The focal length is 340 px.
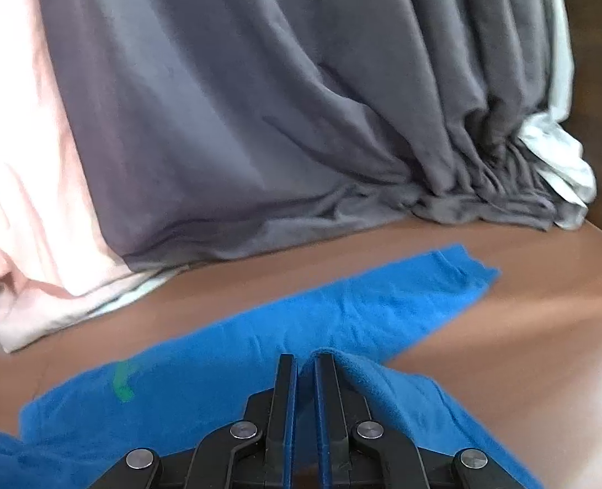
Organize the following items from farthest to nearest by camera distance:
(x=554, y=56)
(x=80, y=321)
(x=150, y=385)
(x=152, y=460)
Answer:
1. (x=80, y=321)
2. (x=554, y=56)
3. (x=150, y=385)
4. (x=152, y=460)

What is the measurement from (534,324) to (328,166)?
1.211 feet

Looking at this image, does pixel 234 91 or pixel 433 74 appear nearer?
pixel 433 74

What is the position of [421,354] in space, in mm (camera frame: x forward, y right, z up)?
(303, 117, -105)

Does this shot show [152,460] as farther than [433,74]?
No

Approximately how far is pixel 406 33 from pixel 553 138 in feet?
0.932

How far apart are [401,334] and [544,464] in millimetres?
194

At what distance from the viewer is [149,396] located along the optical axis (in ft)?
0.939

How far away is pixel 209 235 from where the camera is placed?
1.725ft

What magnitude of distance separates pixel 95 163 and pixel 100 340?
26.0 centimetres

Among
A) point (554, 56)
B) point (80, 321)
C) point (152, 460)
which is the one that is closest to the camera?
point (152, 460)

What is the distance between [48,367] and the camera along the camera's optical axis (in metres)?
0.386

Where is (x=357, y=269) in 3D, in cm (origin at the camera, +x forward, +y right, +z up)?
(44.1, 7.4, -3.3)

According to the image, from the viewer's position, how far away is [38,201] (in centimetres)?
37.7

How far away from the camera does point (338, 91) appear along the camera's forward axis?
0.421 m

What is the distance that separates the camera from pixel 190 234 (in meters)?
0.522

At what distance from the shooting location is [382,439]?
0.069 meters

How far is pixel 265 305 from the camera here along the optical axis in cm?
40.2

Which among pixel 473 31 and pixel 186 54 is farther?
pixel 186 54

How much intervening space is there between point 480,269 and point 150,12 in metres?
0.515

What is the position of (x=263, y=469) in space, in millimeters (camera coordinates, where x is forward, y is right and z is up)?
(63, -8, -49)

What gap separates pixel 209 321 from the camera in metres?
0.415

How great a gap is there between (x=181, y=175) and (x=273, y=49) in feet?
0.643
